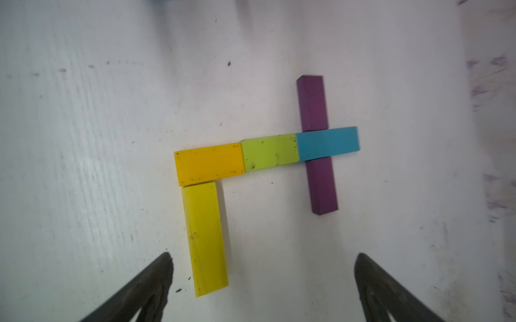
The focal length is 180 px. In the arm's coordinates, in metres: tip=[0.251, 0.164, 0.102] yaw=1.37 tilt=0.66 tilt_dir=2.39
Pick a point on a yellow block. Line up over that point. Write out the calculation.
Yellow block: at (205, 237)
Where the gripper would land: (223, 220)
Gap right in the picture ≈ -0.020 m
Gap up in the picture ≈ -0.009 m
Picture right, in the arm's axes = (cos(yaw), sin(yaw)) = (cos(1.37), sin(1.37)) = (0.199, 0.980)
Picture up, in the arm's axes = (-sin(yaw), cos(yaw)) = (-0.980, 0.199)
Move = gap right × picture right + gap up × picture up = -0.020 × (0.199, 0.980) + (-0.009) × (-0.980, 0.199) = (0.005, -0.021) m
New position = tip + move = (0.251, 0.164) + (0.005, -0.021) = (0.256, 0.143) m
Distance to move = √(0.005² + (-0.021)²) = 0.022 m
Lined up to begin with (within 0.02 m)? 0.022 ≥ 0.02, so no
